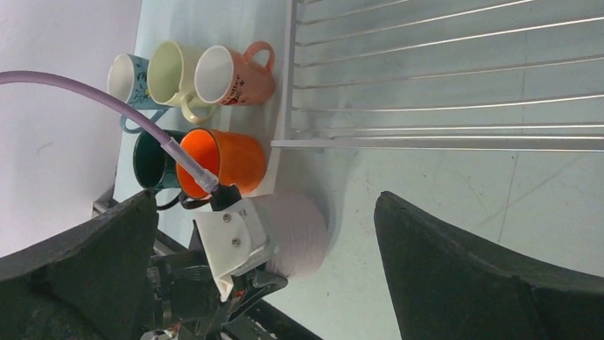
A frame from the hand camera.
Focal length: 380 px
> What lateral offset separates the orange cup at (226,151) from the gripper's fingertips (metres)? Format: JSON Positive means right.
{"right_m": -0.049}
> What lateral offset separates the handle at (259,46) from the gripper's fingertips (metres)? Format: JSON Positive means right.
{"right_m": -0.009}
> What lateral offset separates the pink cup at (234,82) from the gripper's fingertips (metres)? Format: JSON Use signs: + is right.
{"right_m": -0.038}
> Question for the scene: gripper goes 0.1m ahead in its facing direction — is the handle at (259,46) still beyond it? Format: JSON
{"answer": true}
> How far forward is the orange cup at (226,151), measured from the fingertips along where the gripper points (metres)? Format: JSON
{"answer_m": 0.205}
